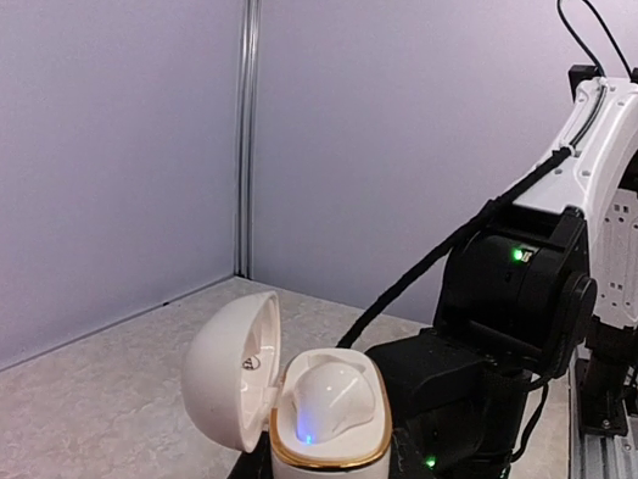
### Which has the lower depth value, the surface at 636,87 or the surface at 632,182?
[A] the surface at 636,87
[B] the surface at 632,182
[A] the surface at 636,87

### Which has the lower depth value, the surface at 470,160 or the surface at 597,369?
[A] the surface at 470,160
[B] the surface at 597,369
[B] the surface at 597,369

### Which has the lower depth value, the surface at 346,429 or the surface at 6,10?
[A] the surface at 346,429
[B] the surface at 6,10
[A] the surface at 346,429

